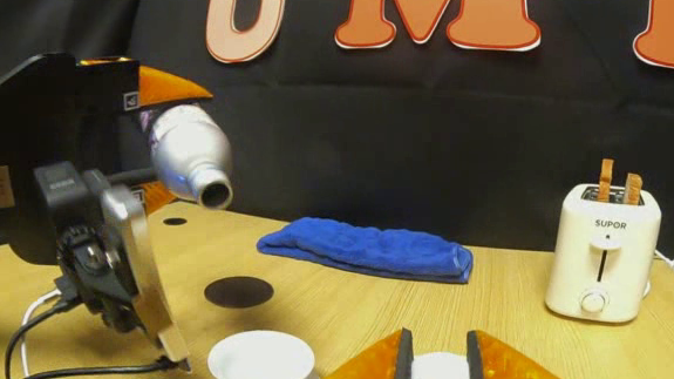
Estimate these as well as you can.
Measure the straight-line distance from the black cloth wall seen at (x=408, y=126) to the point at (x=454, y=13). 9.6 inches
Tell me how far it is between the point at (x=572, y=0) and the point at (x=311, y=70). 20.3 inches
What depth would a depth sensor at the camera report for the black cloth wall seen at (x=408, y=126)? 25.7 inches
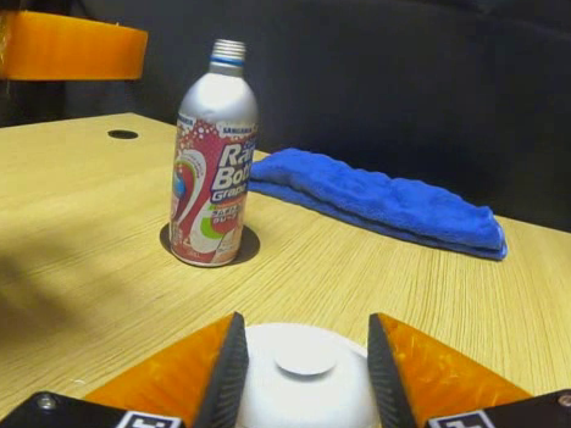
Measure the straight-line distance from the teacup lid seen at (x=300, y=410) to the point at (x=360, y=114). 21.0 inches
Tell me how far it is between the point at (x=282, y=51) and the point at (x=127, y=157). 12.9 inches
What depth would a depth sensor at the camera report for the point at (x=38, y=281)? 10.4 inches
